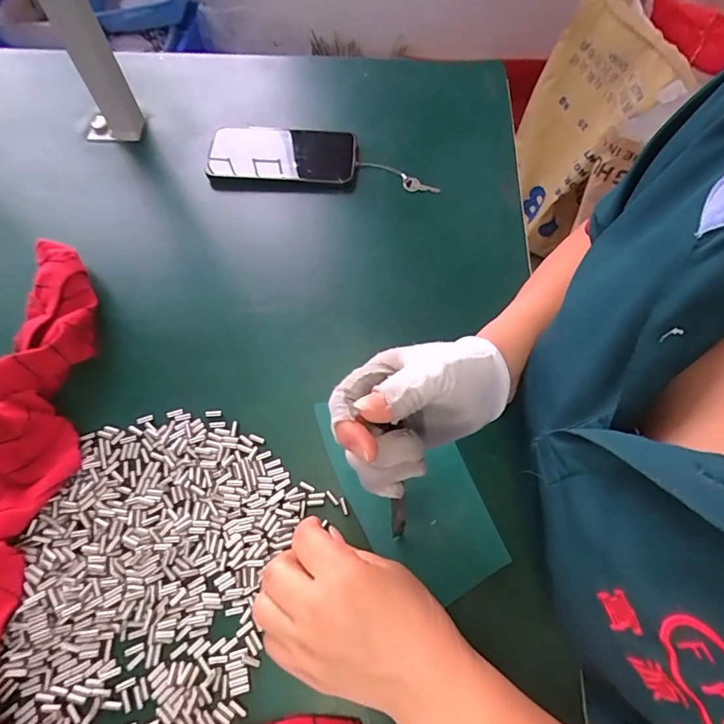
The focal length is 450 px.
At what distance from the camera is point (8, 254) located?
50.5cm

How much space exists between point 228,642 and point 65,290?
0.319 metres

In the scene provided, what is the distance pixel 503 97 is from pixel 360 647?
58.8 cm

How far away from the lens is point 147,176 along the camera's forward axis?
49.6cm

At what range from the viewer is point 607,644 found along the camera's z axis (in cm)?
21.4

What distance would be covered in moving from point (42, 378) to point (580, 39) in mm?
1272

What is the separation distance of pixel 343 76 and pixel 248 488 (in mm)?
495

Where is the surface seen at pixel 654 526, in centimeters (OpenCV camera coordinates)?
(12.1, 6.8, 18.4)

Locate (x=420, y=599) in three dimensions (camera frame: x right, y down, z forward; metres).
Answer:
(0.035, 0.140, 0.262)

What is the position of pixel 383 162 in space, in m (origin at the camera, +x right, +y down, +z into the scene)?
(0.024, -0.223, 0.496)

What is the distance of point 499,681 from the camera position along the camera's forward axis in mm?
243

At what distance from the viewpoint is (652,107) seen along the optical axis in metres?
0.854

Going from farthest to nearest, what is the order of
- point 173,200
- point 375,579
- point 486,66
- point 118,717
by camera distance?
point 486,66, point 173,200, point 118,717, point 375,579

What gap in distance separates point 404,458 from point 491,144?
41.0cm

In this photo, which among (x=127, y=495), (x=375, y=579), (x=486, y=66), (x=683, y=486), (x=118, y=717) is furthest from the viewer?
(x=486, y=66)

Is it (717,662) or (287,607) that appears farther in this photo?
(287,607)

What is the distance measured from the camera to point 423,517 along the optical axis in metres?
0.348

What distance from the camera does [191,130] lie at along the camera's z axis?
512mm

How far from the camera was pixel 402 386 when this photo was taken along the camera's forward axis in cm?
25.7

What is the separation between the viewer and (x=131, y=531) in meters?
0.341

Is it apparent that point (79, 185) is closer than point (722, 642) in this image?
No

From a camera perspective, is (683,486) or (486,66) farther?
(486,66)

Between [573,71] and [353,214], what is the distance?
3.051 ft
